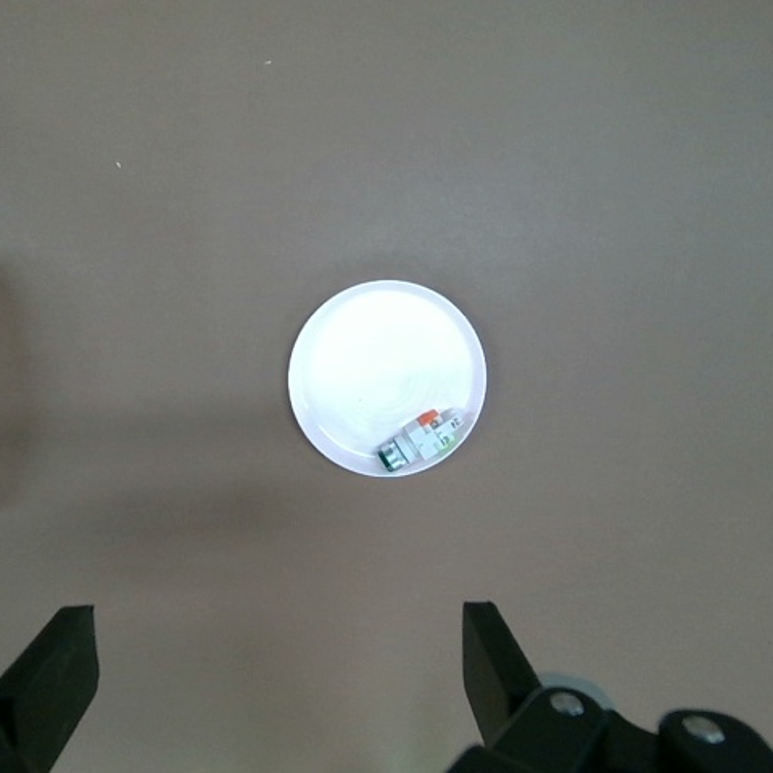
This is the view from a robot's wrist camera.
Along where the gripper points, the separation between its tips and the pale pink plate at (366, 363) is 43.5 cm.
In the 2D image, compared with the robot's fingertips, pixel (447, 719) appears lower.
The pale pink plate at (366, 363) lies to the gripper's right.
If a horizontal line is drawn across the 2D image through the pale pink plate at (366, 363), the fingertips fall below it.
